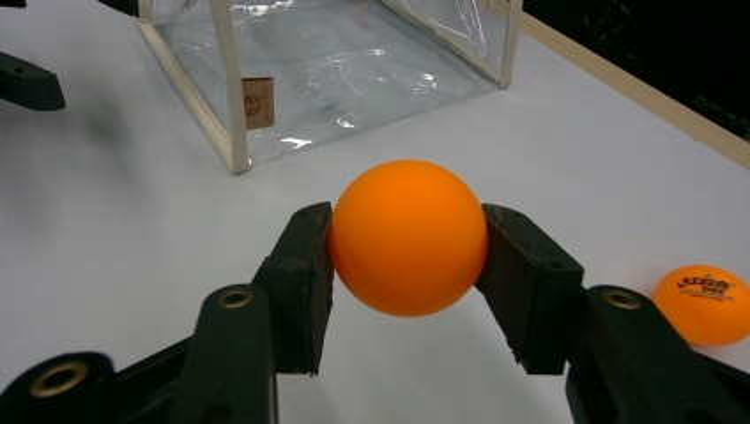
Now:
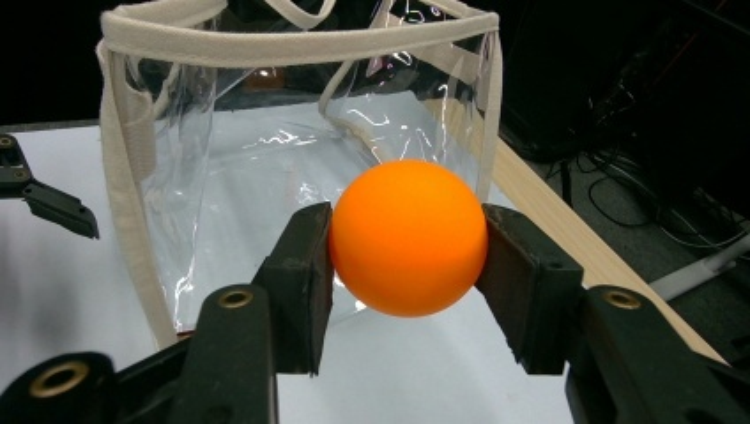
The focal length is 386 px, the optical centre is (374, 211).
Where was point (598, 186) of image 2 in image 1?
hidden
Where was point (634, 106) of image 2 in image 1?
[630, 23]
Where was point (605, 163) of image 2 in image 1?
hidden
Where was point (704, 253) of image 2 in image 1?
hidden
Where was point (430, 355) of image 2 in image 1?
[487, 145]
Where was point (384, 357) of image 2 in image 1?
[442, 146]
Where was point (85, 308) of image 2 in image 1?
[134, 118]
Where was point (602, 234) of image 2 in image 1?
hidden
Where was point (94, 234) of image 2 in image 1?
[138, 8]
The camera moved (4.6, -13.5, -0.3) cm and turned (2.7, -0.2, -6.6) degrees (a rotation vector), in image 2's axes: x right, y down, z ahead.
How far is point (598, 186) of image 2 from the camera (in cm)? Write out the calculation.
Match in image 1: hidden, so can't triangulate
Depth by eye ≈ 156.8 cm
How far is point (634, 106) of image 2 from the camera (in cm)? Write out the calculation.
Match in image 1: (630, 23)
Lens distortion: small
Corrected for the turn = (630, 23) rotated by (-2.7, 0.2, 6.6) degrees = (645, 74)
Disparity in y = 74 - 106 = -32 px
Pixels from centre = 74 - 211 = -137 px
Depth = (focal length · move down - pixels from centre · move ahead) / disparity = (386 · (-13.5) - (-137) · (-0.3)) / (-32) = (-5211 - 41.1) / (-32) = -5252.1 / (-32) = 164.1 cm
